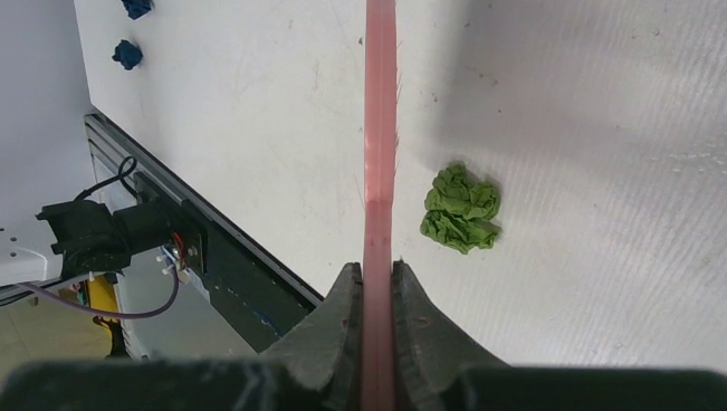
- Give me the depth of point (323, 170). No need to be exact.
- Approximately 40 cm
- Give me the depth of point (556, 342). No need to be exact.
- Approximately 28 cm
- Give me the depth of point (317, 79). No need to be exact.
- Approximately 37 cm
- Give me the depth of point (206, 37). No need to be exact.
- Approximately 47 cm
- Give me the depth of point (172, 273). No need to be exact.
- Approximately 74 cm
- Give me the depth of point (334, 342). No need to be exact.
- Approximately 8 cm
